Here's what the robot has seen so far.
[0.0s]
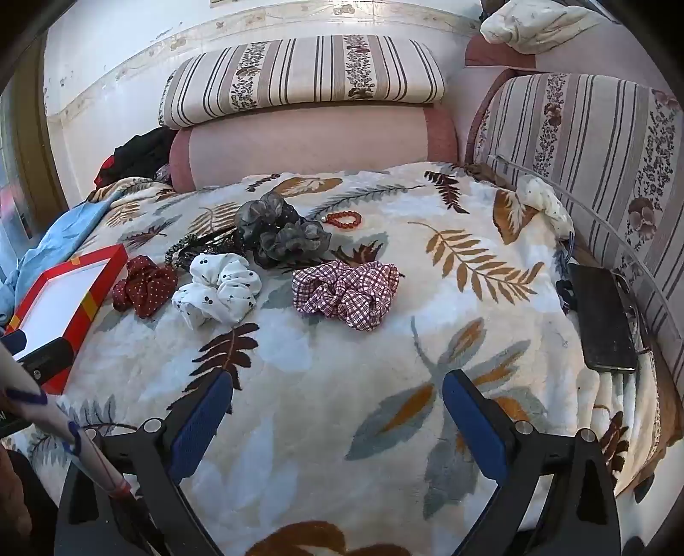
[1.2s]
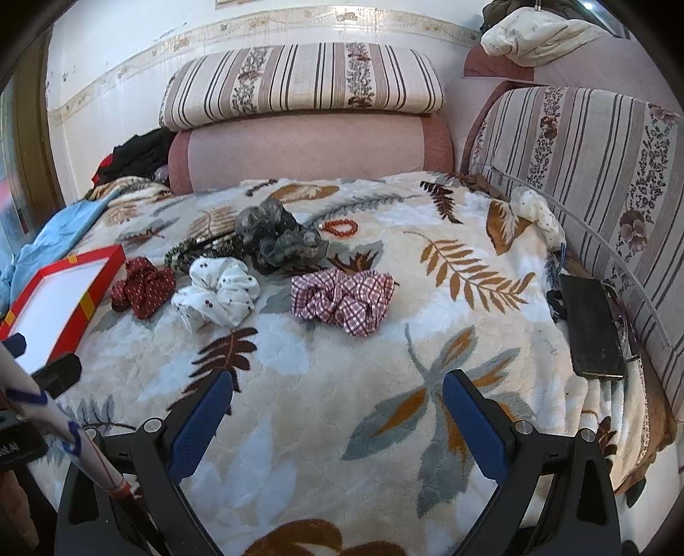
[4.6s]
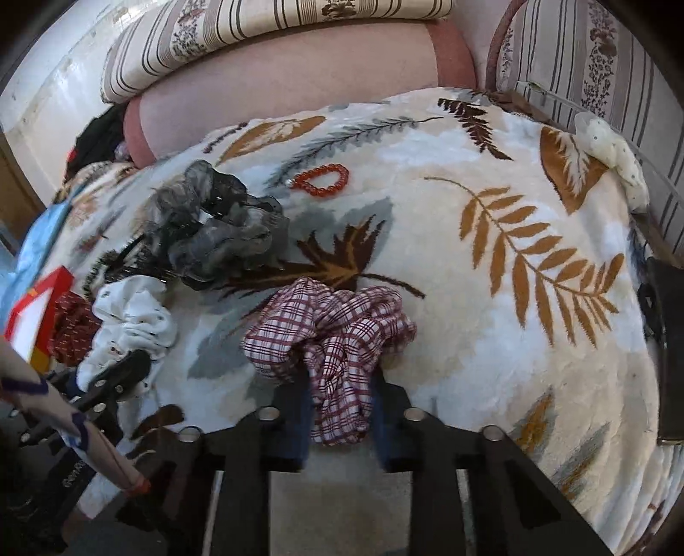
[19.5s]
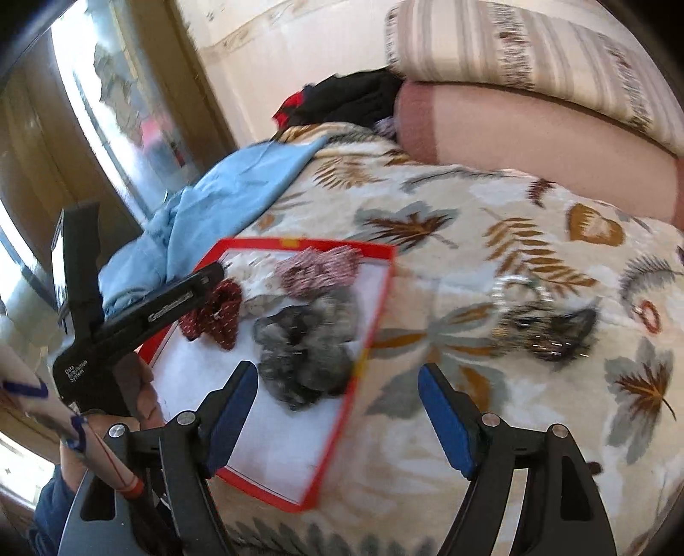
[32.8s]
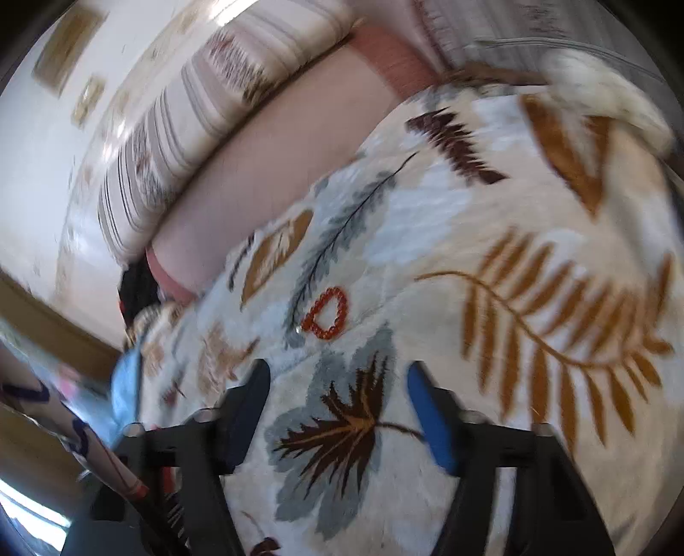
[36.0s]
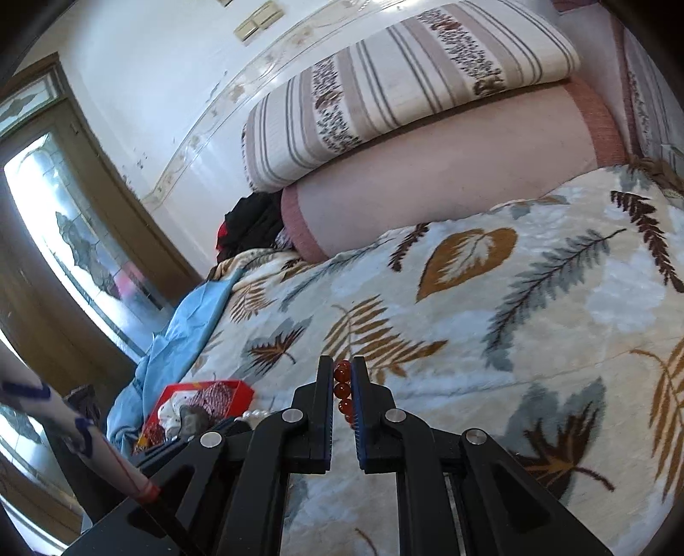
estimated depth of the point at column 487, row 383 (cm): 18.7
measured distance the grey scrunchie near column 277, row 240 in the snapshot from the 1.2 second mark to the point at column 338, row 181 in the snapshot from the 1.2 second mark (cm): 36.4
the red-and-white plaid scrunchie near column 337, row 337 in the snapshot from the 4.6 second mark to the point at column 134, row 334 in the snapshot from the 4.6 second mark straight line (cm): 12.8
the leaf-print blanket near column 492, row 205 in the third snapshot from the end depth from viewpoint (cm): 32.9
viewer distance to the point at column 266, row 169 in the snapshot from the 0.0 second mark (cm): 58.8
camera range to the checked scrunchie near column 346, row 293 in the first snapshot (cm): 21.0
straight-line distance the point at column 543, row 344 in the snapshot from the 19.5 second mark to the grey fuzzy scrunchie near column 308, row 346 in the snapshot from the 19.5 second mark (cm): 20.2
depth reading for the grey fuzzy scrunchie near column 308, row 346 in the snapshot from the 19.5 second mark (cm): 19.6
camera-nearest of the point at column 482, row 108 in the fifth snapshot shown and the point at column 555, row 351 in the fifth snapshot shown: point at column 555, row 351 in the fifth snapshot shown
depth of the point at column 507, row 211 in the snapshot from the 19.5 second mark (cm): 31.3
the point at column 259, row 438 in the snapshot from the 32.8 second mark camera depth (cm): 21.5
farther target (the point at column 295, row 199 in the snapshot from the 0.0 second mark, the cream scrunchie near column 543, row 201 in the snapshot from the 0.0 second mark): point at column 295, row 199 in the snapshot from the 0.0 second mark
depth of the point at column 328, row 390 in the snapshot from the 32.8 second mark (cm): 19.7
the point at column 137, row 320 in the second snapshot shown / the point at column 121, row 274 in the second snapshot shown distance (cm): 13.3
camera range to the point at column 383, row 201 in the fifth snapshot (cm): 25.8
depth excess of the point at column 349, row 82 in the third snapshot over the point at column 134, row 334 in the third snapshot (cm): 23.6
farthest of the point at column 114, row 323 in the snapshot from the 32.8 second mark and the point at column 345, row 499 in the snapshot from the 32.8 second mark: point at column 114, row 323 in the snapshot from the 32.8 second mark
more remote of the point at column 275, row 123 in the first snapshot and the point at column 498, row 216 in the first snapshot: point at column 275, row 123 in the first snapshot
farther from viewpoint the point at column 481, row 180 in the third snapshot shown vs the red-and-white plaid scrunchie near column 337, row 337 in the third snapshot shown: point at column 481, row 180 in the third snapshot shown
